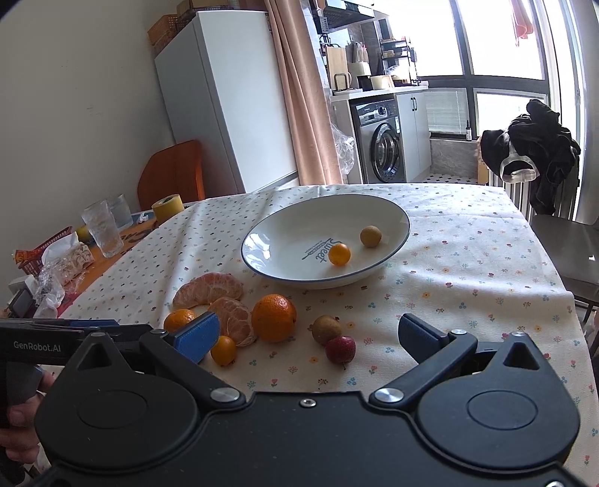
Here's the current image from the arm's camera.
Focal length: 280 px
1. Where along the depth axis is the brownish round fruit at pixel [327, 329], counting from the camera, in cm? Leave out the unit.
22.5
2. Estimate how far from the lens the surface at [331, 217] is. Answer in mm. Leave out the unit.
409
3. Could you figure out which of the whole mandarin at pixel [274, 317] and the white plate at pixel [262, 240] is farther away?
white plate
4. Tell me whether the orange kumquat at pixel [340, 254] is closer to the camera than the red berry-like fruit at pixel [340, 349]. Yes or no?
No
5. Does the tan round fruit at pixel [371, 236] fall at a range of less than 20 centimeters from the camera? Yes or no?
No
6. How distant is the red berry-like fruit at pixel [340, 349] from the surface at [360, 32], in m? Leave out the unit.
3.133
